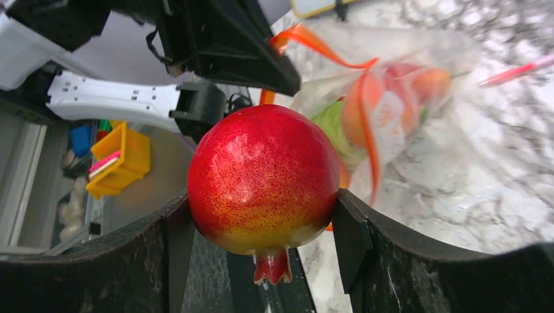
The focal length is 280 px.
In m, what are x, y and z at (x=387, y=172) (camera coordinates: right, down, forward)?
(0.143, 0.018, 0.372)

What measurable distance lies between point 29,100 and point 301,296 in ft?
1.556

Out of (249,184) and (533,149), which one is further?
(533,149)

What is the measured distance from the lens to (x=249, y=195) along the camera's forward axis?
4.19 inches

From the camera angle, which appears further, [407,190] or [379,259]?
[407,190]

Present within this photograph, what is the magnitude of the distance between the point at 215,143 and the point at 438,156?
12.51 inches

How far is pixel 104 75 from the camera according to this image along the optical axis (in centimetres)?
66.4

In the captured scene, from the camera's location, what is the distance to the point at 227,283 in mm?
440

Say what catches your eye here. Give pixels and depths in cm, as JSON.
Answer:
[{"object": "red pomegranate", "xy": [261, 171], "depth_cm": 10.8}]

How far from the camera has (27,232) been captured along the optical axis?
5.895 feet

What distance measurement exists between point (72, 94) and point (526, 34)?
619 mm

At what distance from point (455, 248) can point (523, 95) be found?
1.165 ft

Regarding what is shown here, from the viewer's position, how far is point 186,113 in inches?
16.50

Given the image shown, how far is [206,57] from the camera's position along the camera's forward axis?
21.6cm

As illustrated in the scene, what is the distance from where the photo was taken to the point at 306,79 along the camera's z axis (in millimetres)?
512

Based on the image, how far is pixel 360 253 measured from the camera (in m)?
0.099

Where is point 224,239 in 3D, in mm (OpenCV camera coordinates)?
(-22, 32, 112)

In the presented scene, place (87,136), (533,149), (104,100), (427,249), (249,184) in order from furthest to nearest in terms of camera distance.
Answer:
(87,136) > (104,100) > (533,149) > (249,184) > (427,249)
